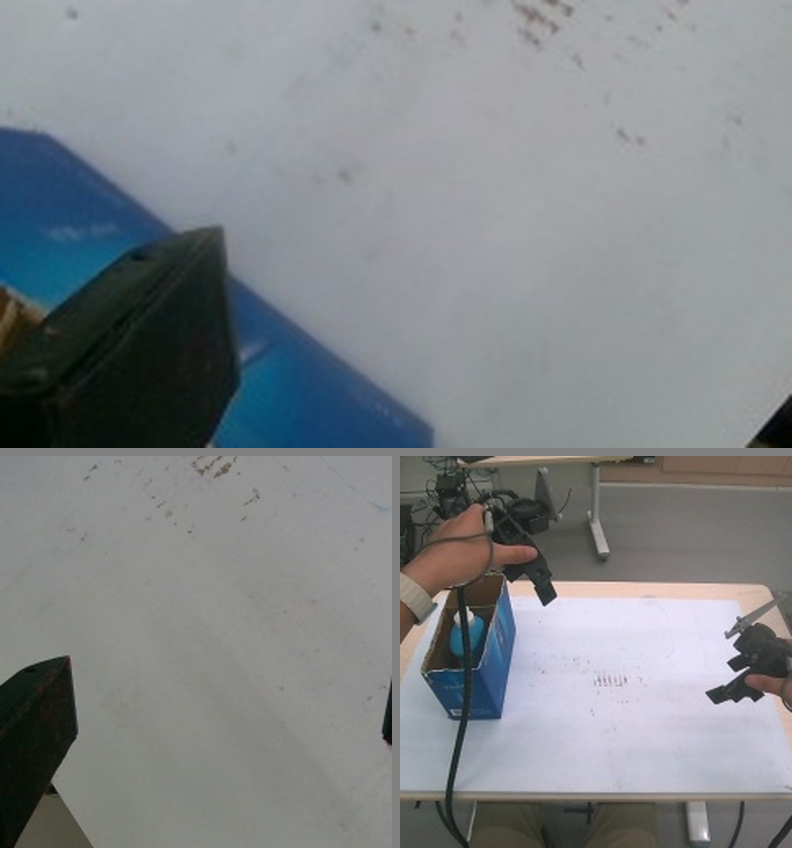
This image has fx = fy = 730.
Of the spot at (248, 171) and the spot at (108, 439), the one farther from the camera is the spot at (248, 171).
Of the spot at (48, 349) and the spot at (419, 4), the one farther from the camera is the spot at (419, 4).
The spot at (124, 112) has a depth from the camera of 14 inches.
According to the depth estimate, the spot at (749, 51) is 14 inches from the camera.
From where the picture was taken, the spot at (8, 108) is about 14 inches away.
